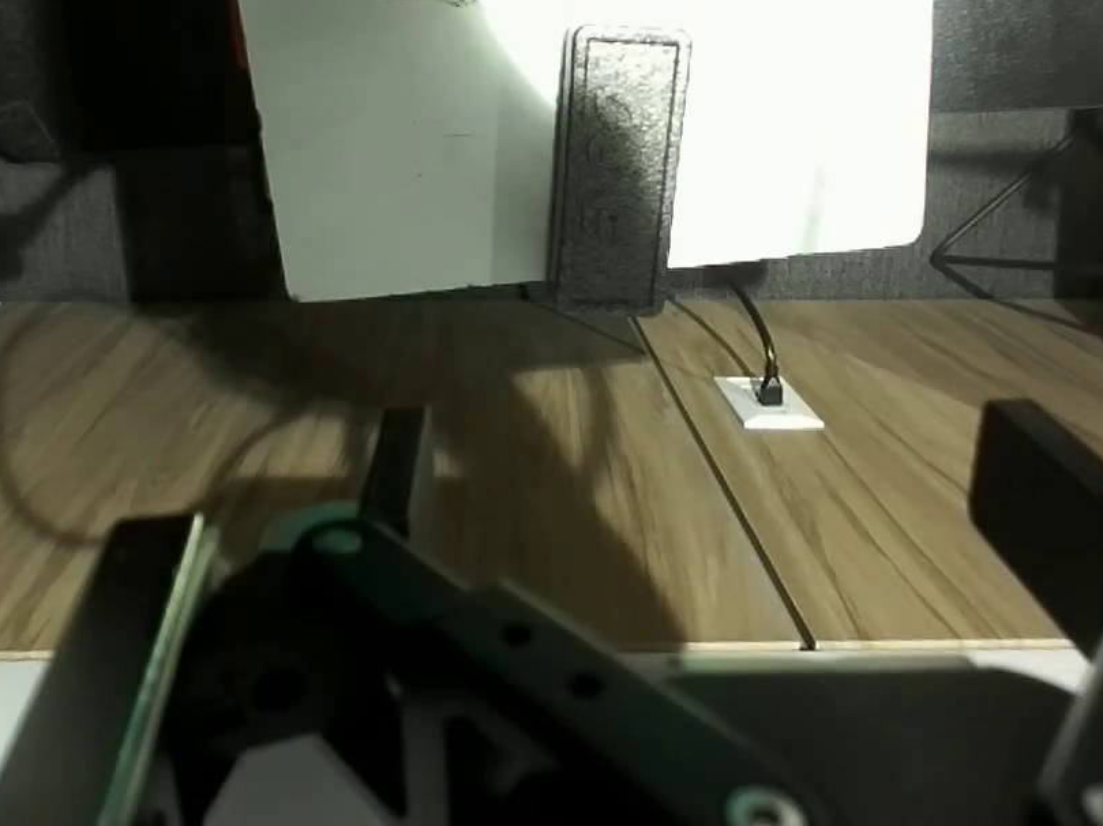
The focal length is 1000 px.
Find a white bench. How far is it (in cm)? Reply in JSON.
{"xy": [379, 146], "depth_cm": 45.2}
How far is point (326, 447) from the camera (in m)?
0.999
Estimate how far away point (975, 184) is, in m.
1.497
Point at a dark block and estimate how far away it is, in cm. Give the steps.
Pixel: (619, 172)
Edges: (603, 309), (629, 30)
Size in pixels = sqrt((629 - 603)^2 + (309 - 30)^2) = 280 px
Real size ≈ 12.3 cm
Depth = focal length * real size / size in pixels = 1000 * 12.3 / 280 = 43.9 cm
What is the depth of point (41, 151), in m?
0.501
